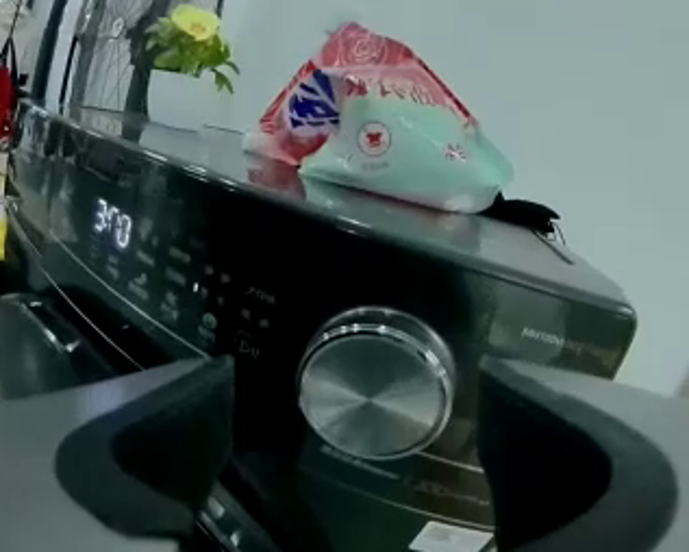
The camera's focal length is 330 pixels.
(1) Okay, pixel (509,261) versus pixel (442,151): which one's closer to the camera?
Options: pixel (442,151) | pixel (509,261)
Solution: pixel (509,261)
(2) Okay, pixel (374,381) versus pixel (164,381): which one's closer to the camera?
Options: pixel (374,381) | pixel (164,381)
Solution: pixel (164,381)
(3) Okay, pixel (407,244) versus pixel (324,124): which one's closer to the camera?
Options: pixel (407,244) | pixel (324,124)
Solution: pixel (407,244)
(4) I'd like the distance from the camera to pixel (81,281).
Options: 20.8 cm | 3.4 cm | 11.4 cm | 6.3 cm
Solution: 20.8 cm
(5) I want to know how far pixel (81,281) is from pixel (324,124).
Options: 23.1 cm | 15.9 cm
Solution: 23.1 cm
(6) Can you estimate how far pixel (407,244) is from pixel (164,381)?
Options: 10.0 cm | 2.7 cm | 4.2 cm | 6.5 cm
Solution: 10.0 cm
